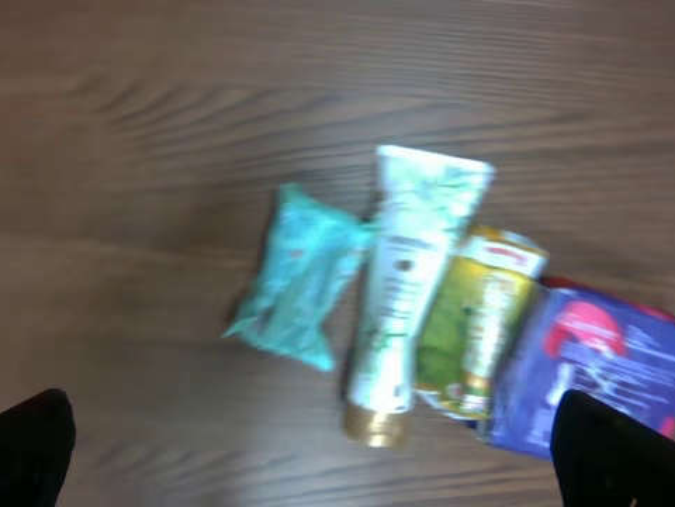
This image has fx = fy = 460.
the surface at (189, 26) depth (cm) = 32.0
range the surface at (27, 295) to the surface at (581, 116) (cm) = 44.2
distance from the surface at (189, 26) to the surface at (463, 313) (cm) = 28.2
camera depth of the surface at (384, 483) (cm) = 37.8
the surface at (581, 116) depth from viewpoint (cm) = 35.4
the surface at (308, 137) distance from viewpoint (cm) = 33.7
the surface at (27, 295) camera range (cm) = 33.2
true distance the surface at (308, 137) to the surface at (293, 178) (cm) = 3.2
